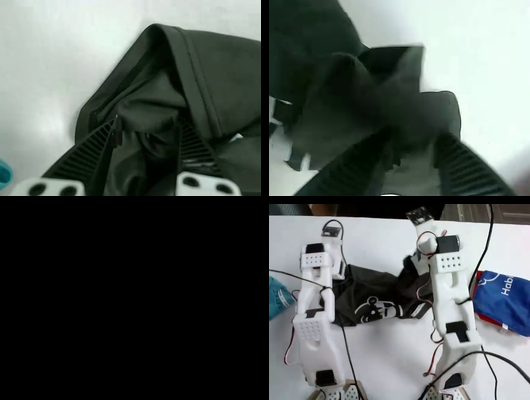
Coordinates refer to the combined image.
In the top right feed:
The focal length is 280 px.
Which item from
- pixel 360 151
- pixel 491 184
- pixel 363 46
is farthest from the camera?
pixel 363 46

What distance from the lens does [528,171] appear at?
0.889 ft

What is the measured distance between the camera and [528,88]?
0.26 m

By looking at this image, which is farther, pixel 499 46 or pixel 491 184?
pixel 499 46

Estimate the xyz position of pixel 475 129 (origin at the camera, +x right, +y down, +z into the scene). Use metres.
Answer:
(0.073, 0.030, 0.264)

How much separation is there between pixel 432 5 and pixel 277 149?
18.5 centimetres

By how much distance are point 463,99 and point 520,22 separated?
8.8 centimetres

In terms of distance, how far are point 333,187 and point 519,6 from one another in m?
0.24

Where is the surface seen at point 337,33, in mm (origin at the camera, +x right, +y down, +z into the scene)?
(-49, -52, 221)

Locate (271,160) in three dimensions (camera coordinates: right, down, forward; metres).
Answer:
(-0.116, 0.057, 0.257)

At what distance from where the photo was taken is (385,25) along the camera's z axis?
24.9 cm

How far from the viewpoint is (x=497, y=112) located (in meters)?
0.26

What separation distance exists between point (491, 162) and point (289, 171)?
0.623 ft

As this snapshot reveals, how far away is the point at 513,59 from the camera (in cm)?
25.8

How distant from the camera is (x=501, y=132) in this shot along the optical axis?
0.870ft

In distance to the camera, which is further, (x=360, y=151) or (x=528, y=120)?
(x=528, y=120)

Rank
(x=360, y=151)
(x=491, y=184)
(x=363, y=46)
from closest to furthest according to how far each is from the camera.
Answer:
(x=491, y=184), (x=360, y=151), (x=363, y=46)

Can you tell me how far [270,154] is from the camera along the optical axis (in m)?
0.25

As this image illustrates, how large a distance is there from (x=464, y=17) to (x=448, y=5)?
0.02m

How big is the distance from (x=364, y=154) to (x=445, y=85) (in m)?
0.16

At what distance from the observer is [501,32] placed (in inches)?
10.01

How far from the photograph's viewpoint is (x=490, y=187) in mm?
91

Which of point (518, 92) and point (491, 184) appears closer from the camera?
point (491, 184)
